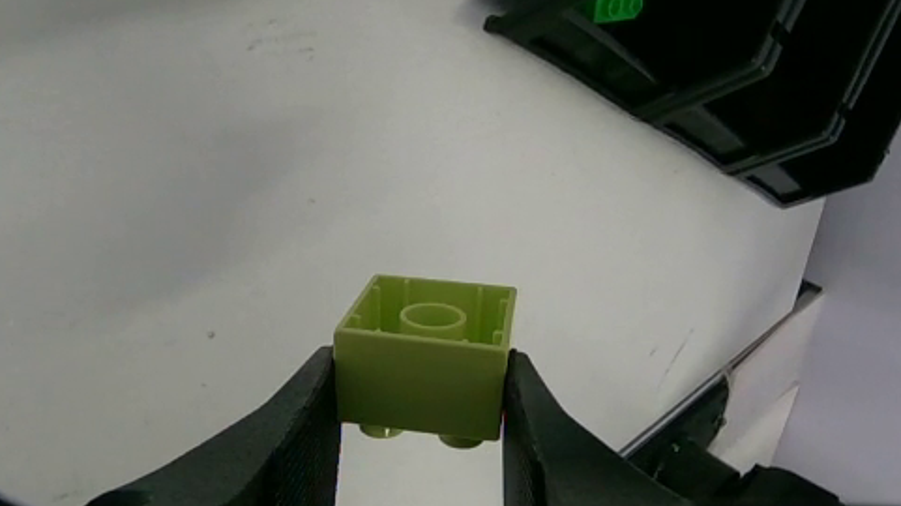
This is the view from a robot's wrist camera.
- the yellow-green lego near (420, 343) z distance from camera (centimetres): 12.6
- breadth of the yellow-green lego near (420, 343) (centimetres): 3.0
